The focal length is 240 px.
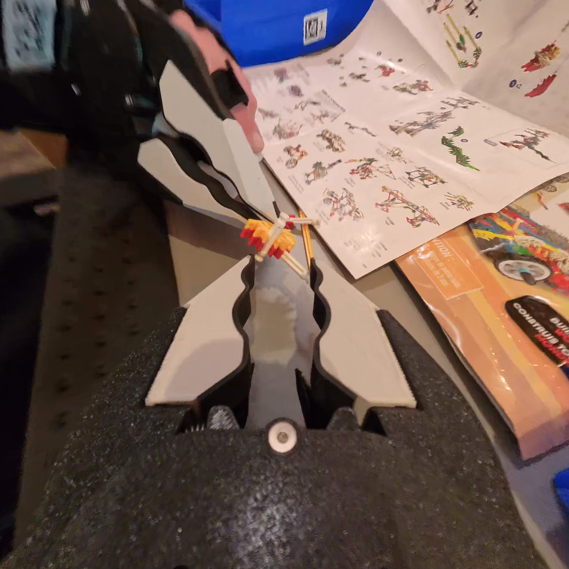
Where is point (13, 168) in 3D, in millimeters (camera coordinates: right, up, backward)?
(-1800, 769, -1586)

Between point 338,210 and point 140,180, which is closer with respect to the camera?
point 140,180

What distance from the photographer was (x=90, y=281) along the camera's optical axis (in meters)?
0.195

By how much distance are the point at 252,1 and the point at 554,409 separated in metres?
0.518

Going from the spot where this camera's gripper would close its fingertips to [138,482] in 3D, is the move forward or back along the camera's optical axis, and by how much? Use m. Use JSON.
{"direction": "back", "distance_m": 0.108}

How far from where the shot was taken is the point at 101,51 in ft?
0.442

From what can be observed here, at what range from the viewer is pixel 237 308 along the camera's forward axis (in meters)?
0.094

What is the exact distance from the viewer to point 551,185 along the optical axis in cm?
22.2

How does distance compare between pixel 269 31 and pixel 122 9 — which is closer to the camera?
pixel 122 9

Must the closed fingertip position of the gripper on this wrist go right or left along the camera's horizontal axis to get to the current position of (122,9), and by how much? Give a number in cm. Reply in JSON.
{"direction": "left", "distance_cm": 8.3}

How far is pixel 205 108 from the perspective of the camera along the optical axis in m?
0.132

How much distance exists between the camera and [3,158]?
5.406ft

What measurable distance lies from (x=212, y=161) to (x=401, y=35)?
0.404 meters

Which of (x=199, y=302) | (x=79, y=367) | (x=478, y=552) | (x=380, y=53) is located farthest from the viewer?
(x=380, y=53)

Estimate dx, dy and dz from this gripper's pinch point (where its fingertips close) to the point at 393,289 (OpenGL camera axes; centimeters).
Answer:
(8.7, -1.9, -4.0)

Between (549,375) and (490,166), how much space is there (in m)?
0.189

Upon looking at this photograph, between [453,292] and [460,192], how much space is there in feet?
0.350

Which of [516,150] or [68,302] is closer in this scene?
[68,302]

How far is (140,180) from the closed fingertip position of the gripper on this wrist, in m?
0.121

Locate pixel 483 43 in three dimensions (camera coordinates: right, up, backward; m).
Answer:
(0.249, 0.301, -0.298)

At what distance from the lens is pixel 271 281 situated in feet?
0.671

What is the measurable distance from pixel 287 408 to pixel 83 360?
144 mm

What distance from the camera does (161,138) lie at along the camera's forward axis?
5.98 inches

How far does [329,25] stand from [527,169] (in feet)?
1.244

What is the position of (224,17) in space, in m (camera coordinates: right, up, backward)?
(-0.080, 0.355, -0.317)

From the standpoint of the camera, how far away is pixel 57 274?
0.659ft

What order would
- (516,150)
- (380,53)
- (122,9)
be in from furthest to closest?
(380,53) > (516,150) > (122,9)
